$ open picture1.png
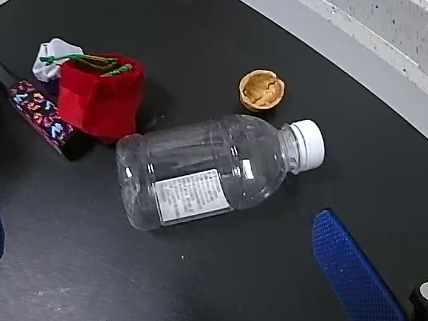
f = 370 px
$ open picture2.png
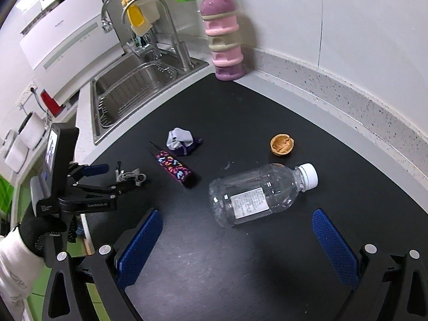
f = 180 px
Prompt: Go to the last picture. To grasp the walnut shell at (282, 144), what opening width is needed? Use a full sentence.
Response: To grasp the walnut shell at (282, 144), the gripper must open about 3.6cm.

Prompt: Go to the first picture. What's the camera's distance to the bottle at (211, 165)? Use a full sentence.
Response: The bottle at (211, 165) has a depth from the camera of 20.9cm.

